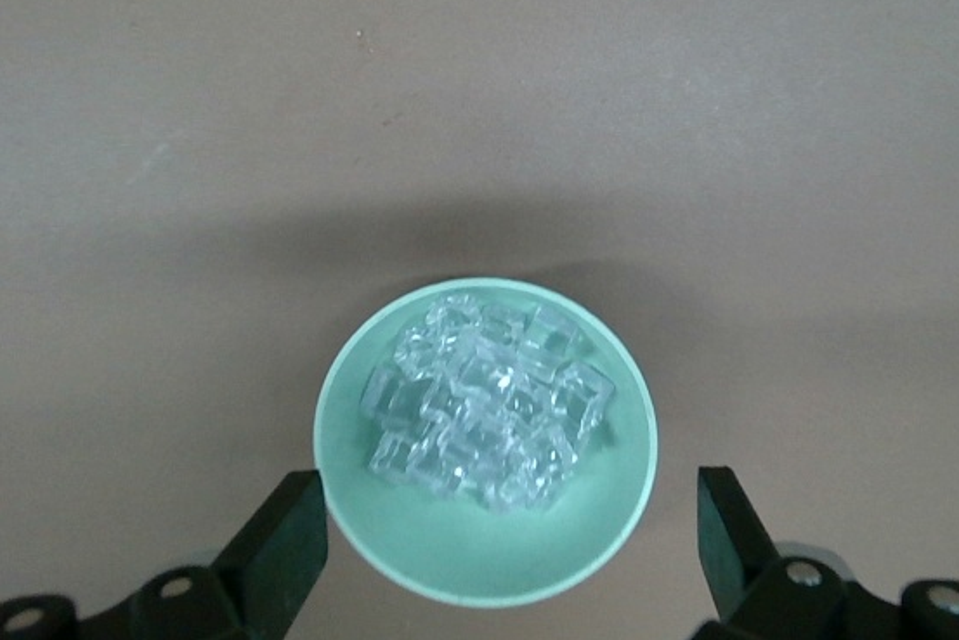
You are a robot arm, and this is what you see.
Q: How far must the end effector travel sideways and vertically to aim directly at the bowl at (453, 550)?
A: Left 0.033 metres / down 0.090 metres.
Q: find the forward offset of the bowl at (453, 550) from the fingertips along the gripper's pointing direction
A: 0.119 metres.
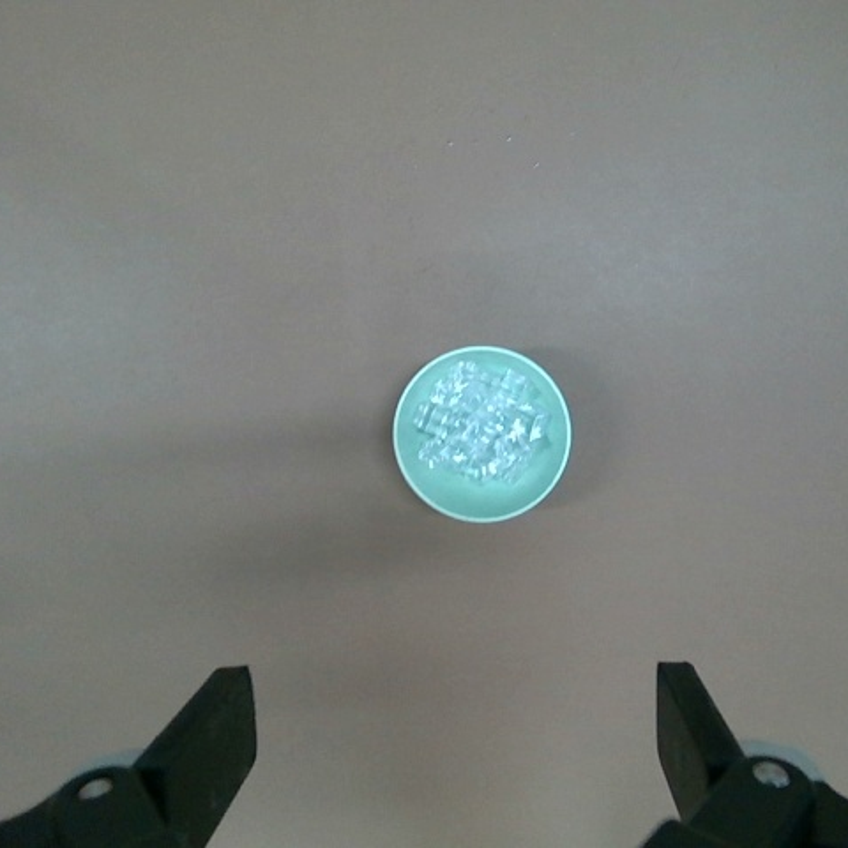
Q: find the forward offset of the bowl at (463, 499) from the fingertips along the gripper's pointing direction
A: 0.386 metres.
